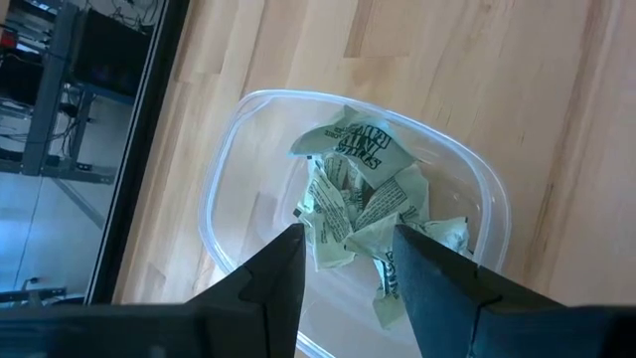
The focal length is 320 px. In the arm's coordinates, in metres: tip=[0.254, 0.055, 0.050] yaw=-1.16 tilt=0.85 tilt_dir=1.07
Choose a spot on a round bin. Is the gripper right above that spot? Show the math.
Round bin: at (256, 177)
Going straight down, the gripper lands at: (381, 244)
Offset right in the picture ≈ -0.103 m
Offset up in the picture ≈ 0.054 m
Picture right, in the arm's axes = (cos(yaw), sin(yaw)) = (cos(-1.16), sin(-1.16)) = (0.399, -0.917)
Picture up, in the arm's axes = (-sin(yaw), cos(yaw)) = (0.917, 0.399)
Move = offset right · picture right + offset up · picture up = -0.103 · (0.399, -0.917) + 0.054 · (0.917, 0.399) = (0.008, 0.116) m
New position = tip + move = (0.254, 0.055) + (0.008, 0.116) = (0.262, 0.171) m
Length of the move = √(0.008² + 0.116²) = 0.116 m
Lined up (within 0.02 m)? 0.116 ≥ 0.02, so no
